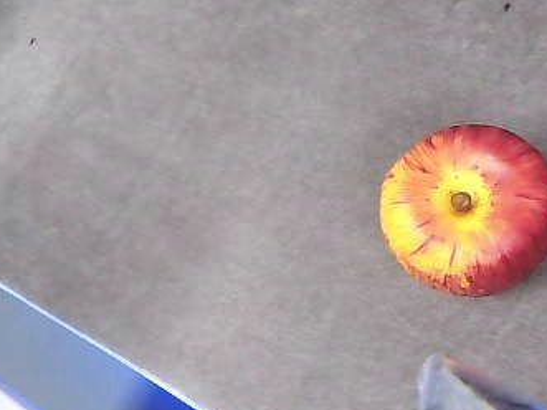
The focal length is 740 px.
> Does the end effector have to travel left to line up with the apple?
no
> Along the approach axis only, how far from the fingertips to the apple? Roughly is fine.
approx. 17 centimeters
